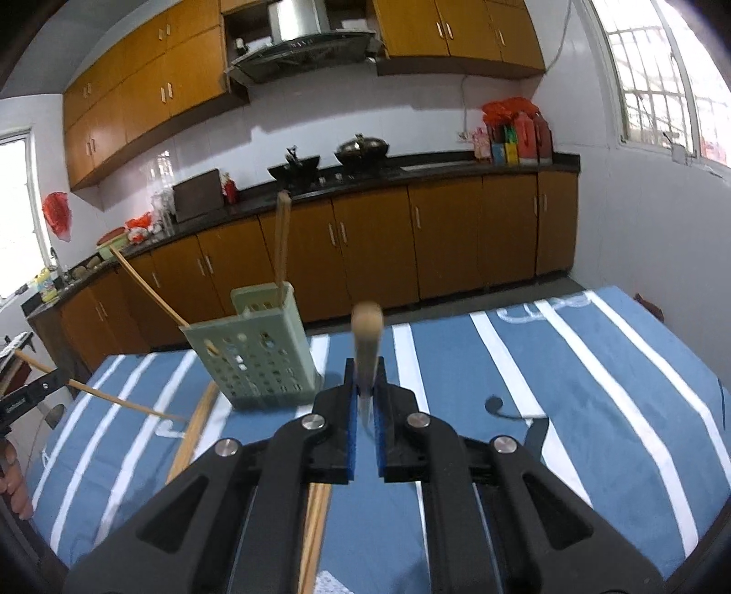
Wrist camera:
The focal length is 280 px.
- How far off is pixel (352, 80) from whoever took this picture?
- approx. 1.44 meters
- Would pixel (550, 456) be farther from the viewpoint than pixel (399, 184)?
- no
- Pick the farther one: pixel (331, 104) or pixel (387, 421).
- pixel (331, 104)
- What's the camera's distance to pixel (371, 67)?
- approx. 1.40 meters
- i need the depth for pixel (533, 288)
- approx. 1.58 meters
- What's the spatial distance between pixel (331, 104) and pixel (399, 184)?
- approx. 0.85 meters
